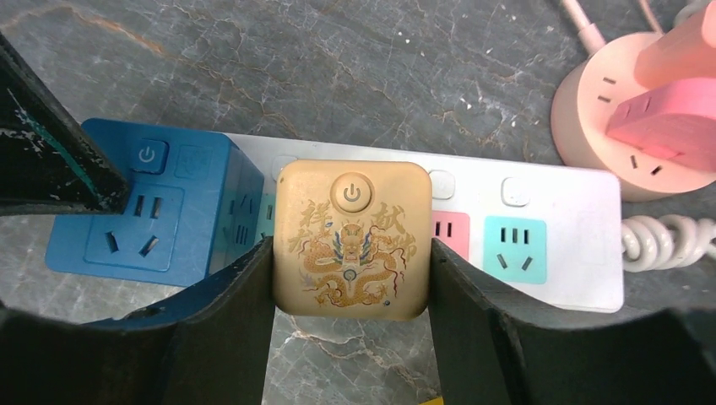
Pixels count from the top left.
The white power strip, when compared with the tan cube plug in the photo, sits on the right.
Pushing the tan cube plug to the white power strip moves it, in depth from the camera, farther
